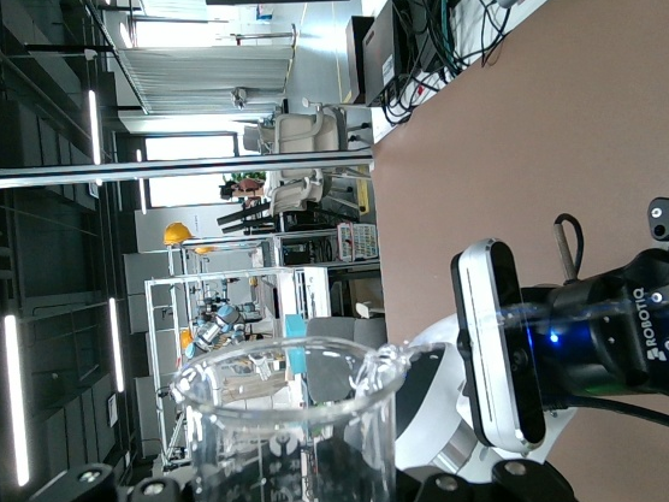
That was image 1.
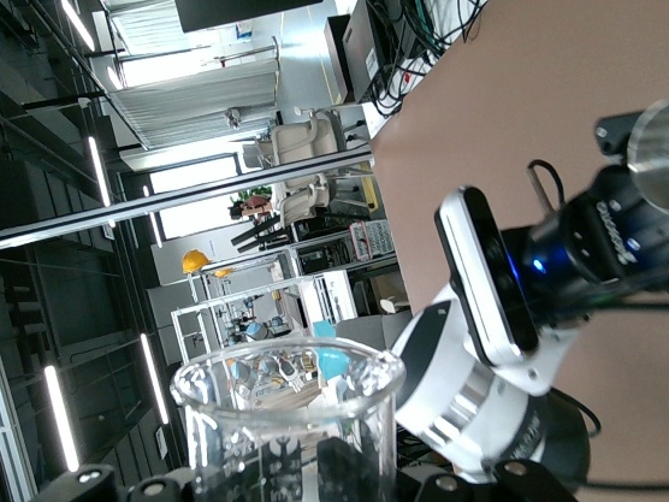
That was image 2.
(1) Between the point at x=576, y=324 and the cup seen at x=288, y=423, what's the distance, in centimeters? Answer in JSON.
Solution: {"answer_cm": 20.6}
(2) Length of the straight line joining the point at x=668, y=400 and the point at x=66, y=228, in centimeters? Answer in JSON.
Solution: {"answer_cm": 134.1}
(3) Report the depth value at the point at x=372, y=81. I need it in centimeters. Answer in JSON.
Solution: {"answer_cm": 115.1}
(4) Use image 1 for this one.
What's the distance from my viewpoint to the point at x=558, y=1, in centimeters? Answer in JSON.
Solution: {"answer_cm": 61.0}
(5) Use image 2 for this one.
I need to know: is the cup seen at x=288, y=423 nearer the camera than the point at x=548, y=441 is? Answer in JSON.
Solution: {"answer": true}
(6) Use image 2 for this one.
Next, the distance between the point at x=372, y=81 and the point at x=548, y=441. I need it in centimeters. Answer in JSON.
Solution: {"answer_cm": 103.7}
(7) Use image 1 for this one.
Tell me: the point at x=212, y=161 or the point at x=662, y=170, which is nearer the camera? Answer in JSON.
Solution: {"answer": "point at x=662, y=170"}
